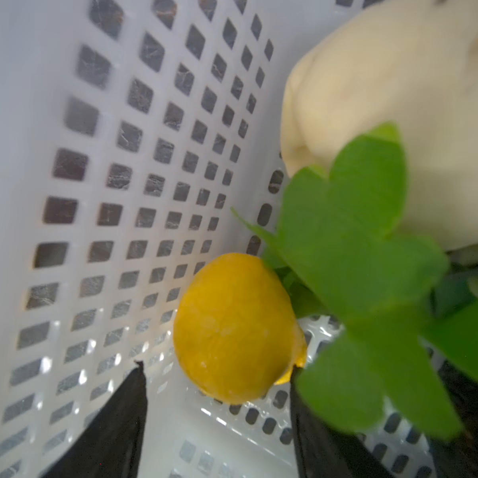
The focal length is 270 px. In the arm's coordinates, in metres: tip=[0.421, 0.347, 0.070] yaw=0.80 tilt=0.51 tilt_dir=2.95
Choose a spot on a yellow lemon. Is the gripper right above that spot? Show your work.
Yellow lemon: at (234, 326)
Going straight down, the gripper lands at: (214, 383)
Error right in the picture ≈ 0.007 m
Error up in the picture ≈ 0.021 m
Picture right, in the arm's axes = (cos(yaw), sin(yaw)) = (cos(0.80), sin(0.80)) = (0.697, 0.717)
Picture up, in the arm's axes = (-sin(yaw), cos(yaw)) = (-0.717, 0.697)
Move = error right × picture right + error up × picture up = 0.007 × (0.697, 0.717) + 0.021 × (-0.717, 0.697) = (-0.010, 0.020) m
New position = tip + move = (0.421, 0.347) + (-0.010, 0.020) = (0.411, 0.367) m
Distance to move = √((-0.010)² + 0.020²) = 0.022 m
Lined up (within 0.02 m)? 0.022 ≥ 0.02, so no
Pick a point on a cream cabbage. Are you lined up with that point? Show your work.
Cream cabbage: at (431, 103)
Going straight down, the gripper lands at: (214, 383)
Error right in the picture ≈ 0.053 m
Error up in the picture ≈ 0.076 m
Picture right, in the arm's axes = (cos(yaw), sin(yaw)) = (cos(0.80), sin(0.80)) = (0.697, 0.717)
Picture up, in the arm's axes = (-sin(yaw), cos(yaw)) = (-0.717, 0.697)
Move = error right × picture right + error up × picture up = 0.053 × (0.697, 0.717) + 0.076 × (-0.717, 0.697) = (-0.018, 0.091) m
New position = tip + move = (0.421, 0.347) + (-0.018, 0.091) = (0.403, 0.438) m
Distance to move = √((-0.018)² + 0.091²) = 0.093 m
Lined up (within 0.02 m)? 0.093 ≥ 0.02, so no
